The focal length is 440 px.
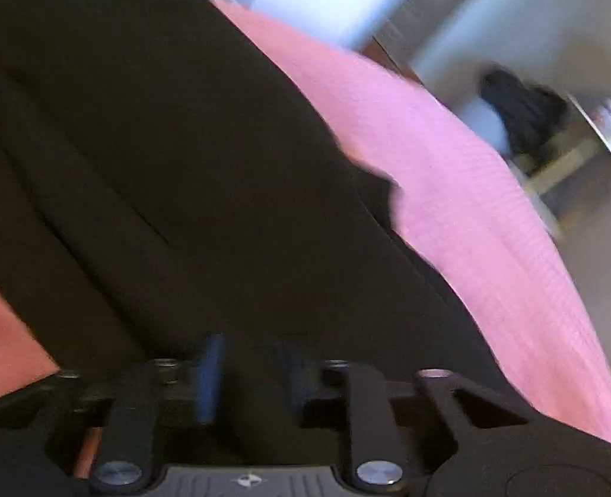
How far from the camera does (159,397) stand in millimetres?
87

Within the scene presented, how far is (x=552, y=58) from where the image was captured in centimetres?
201.0

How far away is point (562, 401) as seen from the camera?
1.448ft

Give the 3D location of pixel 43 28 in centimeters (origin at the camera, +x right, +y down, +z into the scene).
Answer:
(-14.6, -12.7, 20.3)

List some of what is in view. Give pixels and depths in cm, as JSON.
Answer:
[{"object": "pink ribbed bedspread", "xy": [470, 192], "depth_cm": 59.4}]

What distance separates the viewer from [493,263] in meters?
0.513

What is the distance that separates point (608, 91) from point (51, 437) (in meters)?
2.443

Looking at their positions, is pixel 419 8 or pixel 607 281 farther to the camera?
pixel 419 8

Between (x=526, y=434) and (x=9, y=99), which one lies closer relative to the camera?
(x=526, y=434)

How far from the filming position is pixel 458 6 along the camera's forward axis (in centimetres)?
249.0

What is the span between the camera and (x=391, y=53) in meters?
2.868

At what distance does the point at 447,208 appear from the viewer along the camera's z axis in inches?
20.25

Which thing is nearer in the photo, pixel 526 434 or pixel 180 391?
pixel 526 434

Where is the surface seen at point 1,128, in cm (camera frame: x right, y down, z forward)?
(-15.4, -6.2, 18.6)

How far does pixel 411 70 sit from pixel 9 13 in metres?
2.868

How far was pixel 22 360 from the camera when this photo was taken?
0.502 ft

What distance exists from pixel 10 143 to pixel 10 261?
2.52 inches

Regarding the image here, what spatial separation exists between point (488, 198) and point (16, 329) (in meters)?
0.621
